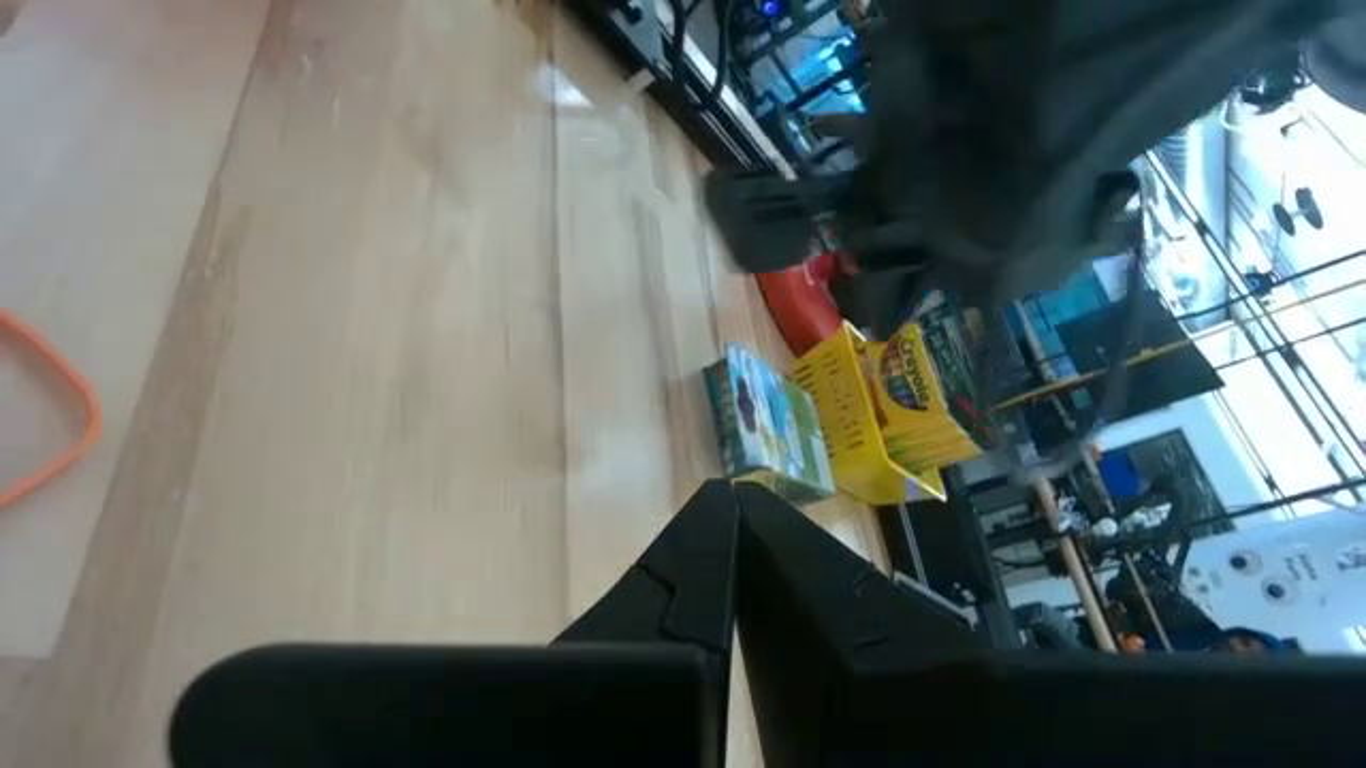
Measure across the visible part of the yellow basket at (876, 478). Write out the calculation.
Actual size ≈ 13.0 cm
Edge pixels: (816, 348), (899, 499)
Apparent size = √((899 − 816)² + (499 − 348)²) = 172 px
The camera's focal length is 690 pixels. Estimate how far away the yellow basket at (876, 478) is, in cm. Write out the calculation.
Depth = focal length × actual size ÷ apparent size = 690 × 13.0 ÷ 172 = 52.2 cm
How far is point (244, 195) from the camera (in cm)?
19.3
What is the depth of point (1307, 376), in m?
3.38
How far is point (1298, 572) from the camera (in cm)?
301.3
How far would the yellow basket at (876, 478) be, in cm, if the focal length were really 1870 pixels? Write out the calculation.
Depth = focal length × actual size ÷ apparent size = 1870 × 13.0 ÷ 172 = 141.3 cm
